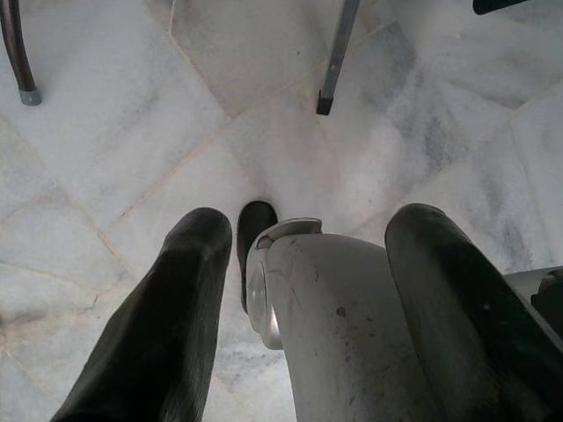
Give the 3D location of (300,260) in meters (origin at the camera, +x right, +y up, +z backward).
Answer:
(0.009, -0.023, -0.174)

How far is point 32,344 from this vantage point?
582mm

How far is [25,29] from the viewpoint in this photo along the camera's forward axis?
538 millimetres

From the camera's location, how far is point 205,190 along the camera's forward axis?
58.8cm

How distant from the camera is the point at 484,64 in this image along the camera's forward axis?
0.622m

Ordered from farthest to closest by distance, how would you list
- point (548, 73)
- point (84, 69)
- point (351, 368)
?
1. point (548, 73)
2. point (84, 69)
3. point (351, 368)

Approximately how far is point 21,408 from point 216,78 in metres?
0.635

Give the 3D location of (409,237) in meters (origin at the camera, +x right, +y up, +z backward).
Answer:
(0.032, -0.006, -0.087)

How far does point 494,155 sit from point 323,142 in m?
0.319

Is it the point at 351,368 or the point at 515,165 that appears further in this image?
the point at 515,165

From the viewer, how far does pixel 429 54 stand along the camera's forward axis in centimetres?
61.0

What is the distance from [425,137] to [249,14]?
363 millimetres

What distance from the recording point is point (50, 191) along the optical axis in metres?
0.567

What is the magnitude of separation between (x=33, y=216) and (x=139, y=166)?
0.188 meters

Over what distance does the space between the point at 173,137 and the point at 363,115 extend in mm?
321

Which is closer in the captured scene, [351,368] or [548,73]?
[351,368]

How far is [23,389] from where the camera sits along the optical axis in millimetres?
585

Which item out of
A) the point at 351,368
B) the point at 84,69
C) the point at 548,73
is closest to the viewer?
the point at 351,368

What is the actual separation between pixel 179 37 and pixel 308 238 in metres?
0.497

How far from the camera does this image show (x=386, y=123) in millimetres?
611

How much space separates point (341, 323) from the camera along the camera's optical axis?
0.114 metres

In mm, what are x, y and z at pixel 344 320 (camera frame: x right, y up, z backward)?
(20, -34, -114)
